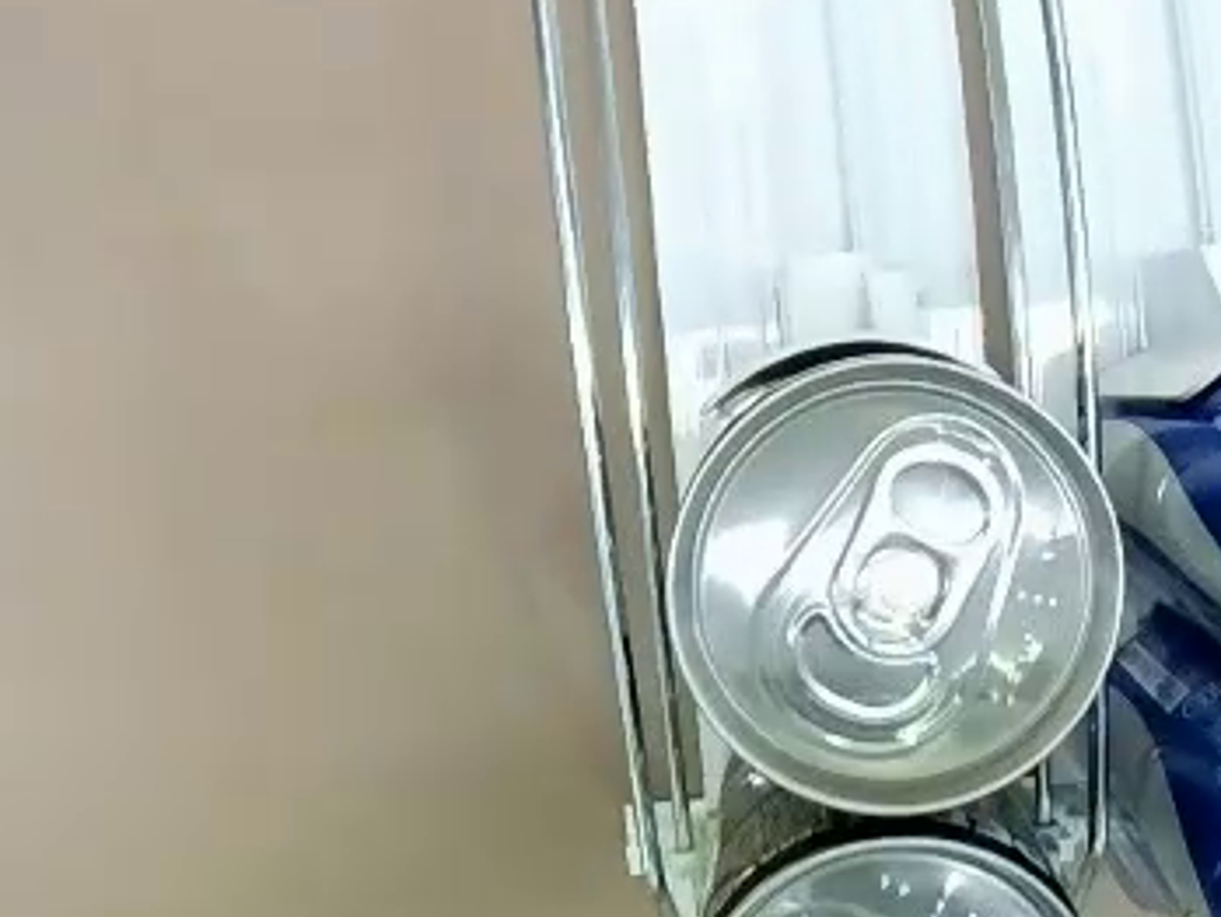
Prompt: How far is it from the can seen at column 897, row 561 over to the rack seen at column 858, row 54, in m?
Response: 0.146

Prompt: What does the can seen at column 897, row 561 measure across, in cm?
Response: 5.1

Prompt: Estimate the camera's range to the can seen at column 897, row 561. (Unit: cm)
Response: 13.9

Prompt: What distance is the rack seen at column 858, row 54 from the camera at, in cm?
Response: 23.6

